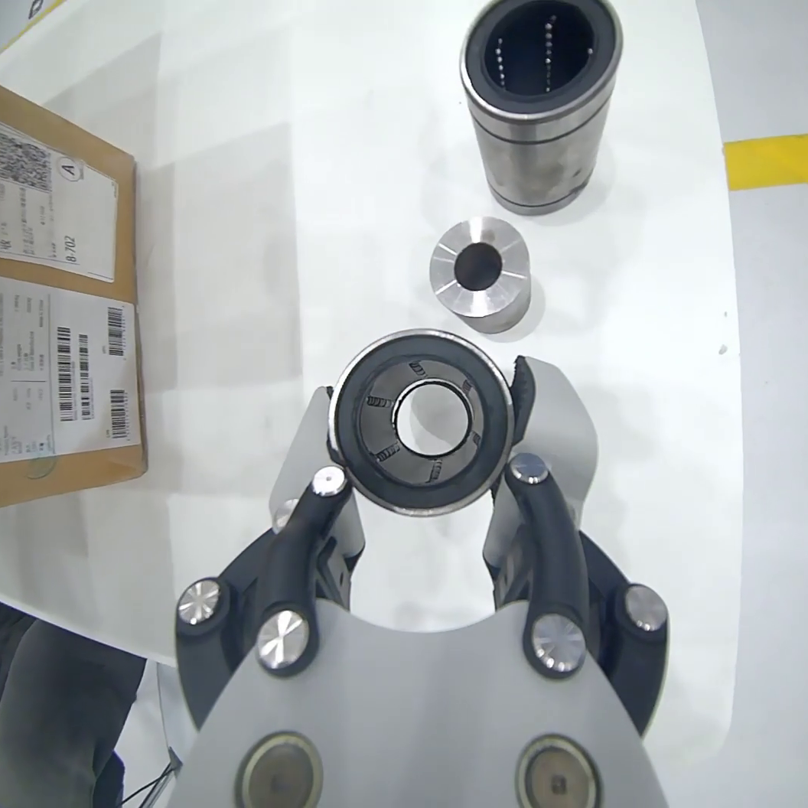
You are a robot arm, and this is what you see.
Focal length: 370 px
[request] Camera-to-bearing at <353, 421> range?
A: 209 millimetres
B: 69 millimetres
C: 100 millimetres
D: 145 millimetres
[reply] C
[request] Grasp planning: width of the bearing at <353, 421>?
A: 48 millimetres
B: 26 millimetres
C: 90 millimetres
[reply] A
